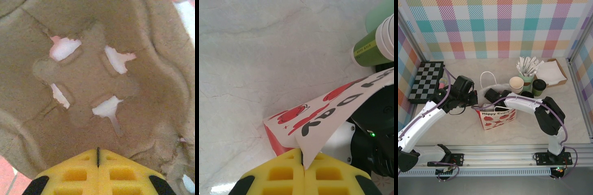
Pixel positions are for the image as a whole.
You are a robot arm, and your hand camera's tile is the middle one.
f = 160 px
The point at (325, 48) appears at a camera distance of 37 cm.
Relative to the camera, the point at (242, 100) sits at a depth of 31 cm.
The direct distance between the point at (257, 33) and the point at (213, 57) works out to 10 cm.
